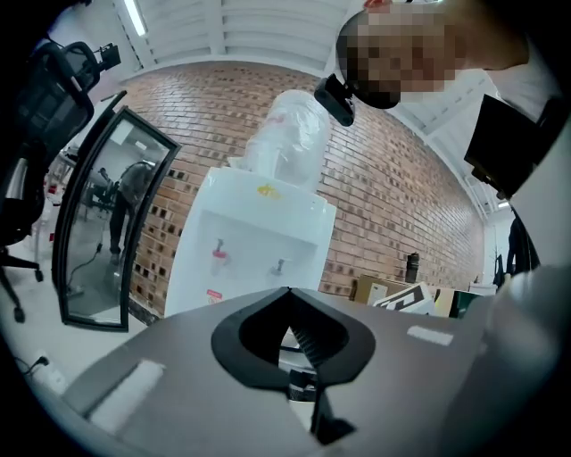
The point at x=174, y=249 appears at a camera distance of 56.7 cm.
Between the point at x=351, y=210 and the point at x=372, y=300, the one more in the foreground is the point at x=372, y=300.
Between the point at x=264, y=224 and the point at x=262, y=209, the distance is 2.9 cm.
Seen from the camera, the point at x=385, y=203 lies at a depth of 79.2 cm.
